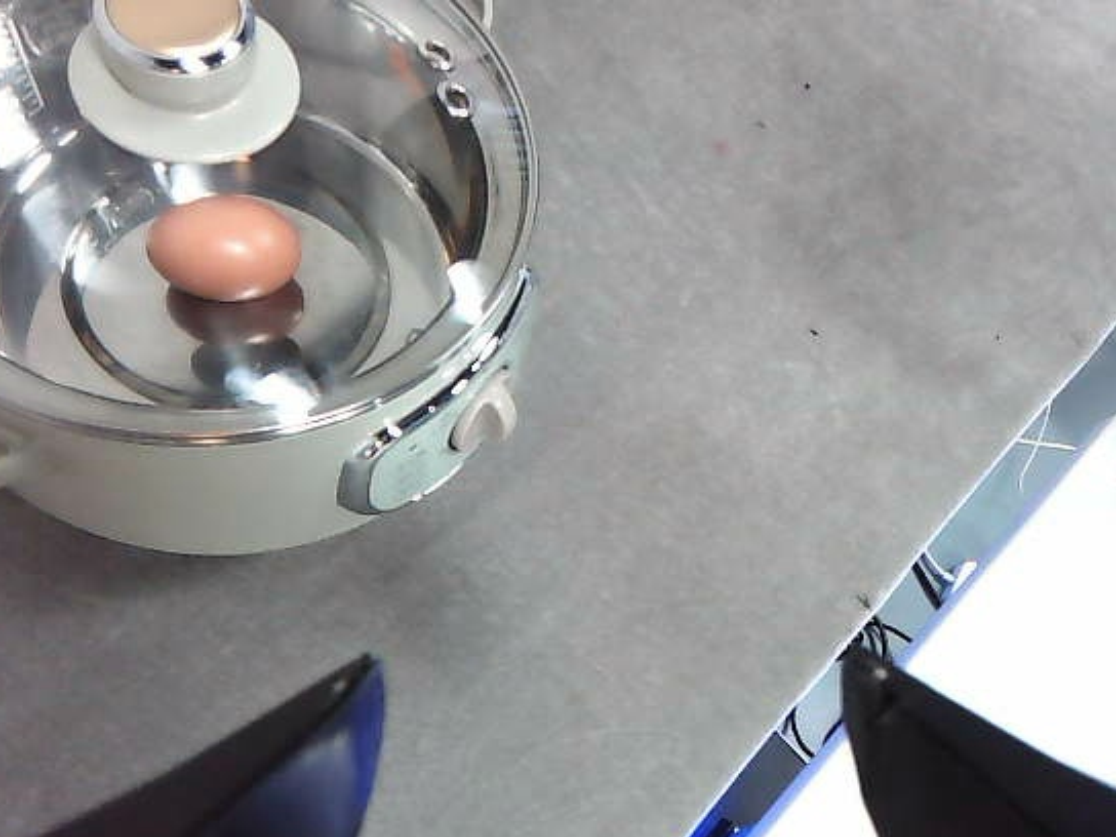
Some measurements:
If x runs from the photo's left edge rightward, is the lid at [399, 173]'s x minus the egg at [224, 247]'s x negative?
no
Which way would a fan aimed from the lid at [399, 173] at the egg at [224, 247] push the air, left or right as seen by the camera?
left
